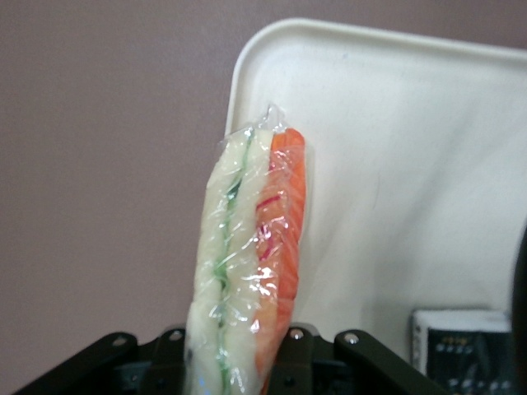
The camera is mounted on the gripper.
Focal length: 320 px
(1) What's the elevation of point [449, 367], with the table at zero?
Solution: 2.8 cm
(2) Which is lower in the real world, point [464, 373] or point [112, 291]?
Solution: point [112, 291]
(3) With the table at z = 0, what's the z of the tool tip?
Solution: 4.7 cm
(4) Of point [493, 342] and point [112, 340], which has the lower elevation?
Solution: point [493, 342]
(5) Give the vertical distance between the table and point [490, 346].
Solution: 2.6 cm
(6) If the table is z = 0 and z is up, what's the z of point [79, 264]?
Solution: 0.0 cm
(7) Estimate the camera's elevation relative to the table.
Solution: 18.9 cm
